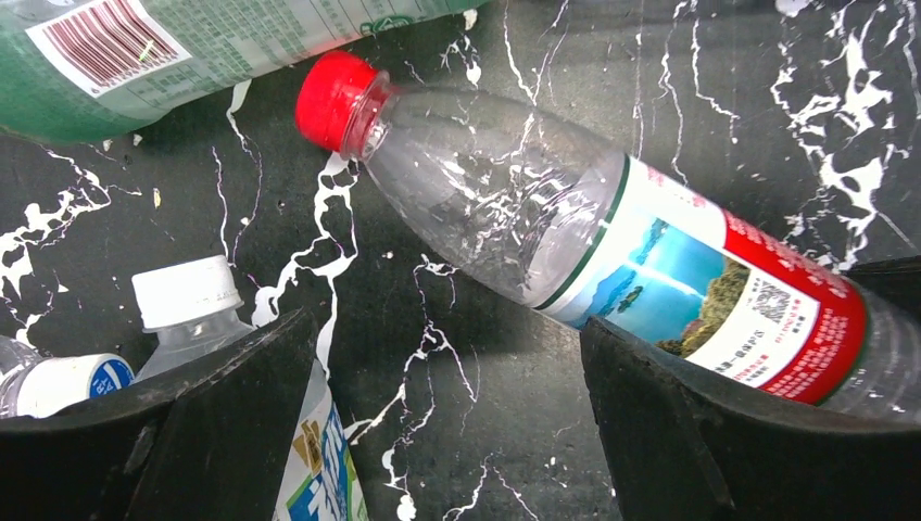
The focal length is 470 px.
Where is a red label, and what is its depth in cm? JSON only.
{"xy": [817, 369], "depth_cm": 14.2}
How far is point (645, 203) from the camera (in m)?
0.140
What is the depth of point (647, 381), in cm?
9.6
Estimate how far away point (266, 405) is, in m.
0.112
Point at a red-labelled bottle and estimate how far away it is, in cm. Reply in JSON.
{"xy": [570, 227], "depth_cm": 13.8}
